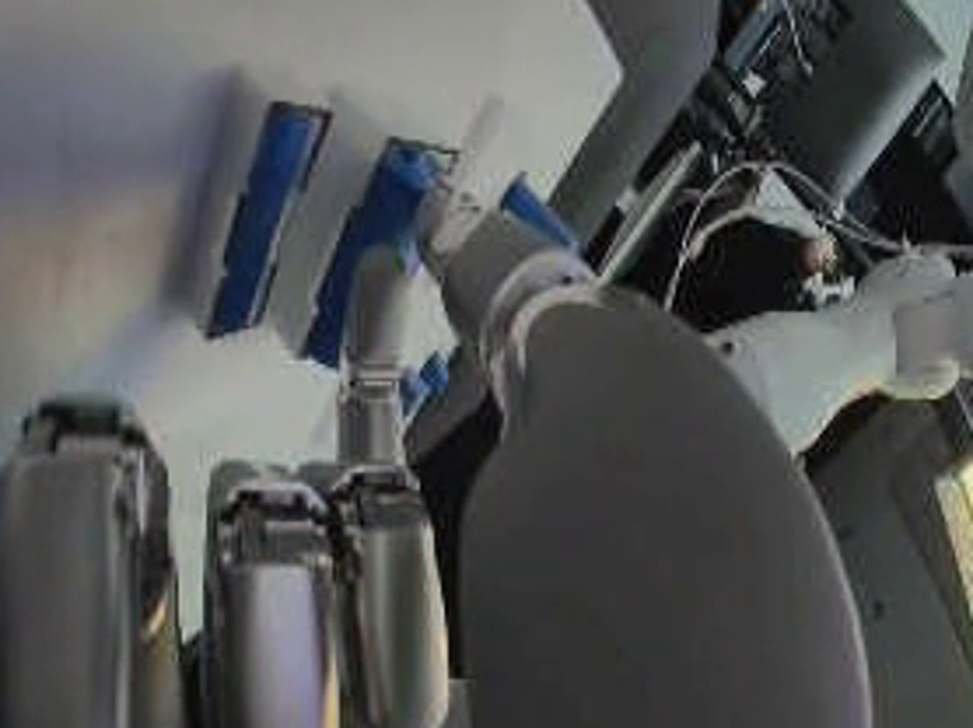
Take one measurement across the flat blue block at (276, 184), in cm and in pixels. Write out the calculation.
True span ≈ 5.2 cm
Edges: (230, 330), (301, 106)
Span in the image = √((301 − 230)² + (330 − 106)²) = 235 px
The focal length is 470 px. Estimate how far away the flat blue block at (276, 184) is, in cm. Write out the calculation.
Distance = focal length × true span ÷ span in the image = 470 × 5.2 ÷ 235 = 10.4 cm
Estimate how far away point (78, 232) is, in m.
0.076
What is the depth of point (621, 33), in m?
0.216
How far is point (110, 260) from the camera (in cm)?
8.7
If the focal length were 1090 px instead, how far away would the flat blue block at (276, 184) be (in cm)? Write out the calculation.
Distance = focal length × true span ÷ span in the image = 1090 × 5.2 ÷ 235 = 24.1 cm
